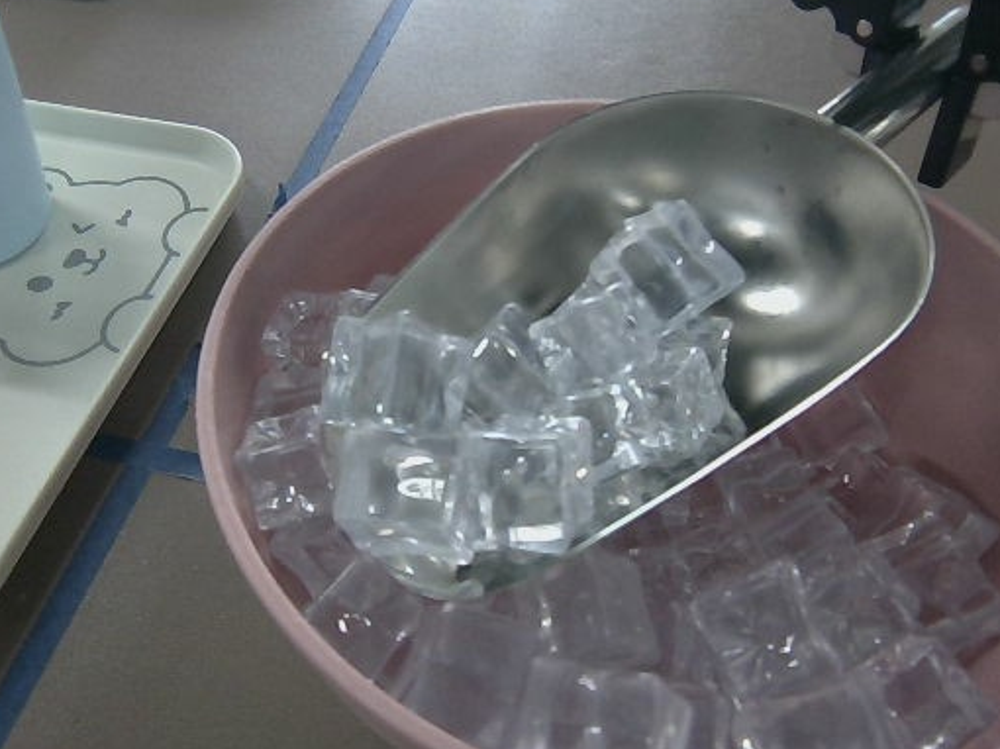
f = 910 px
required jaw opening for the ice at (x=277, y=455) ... 17 millimeters
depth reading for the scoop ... 213 millimeters
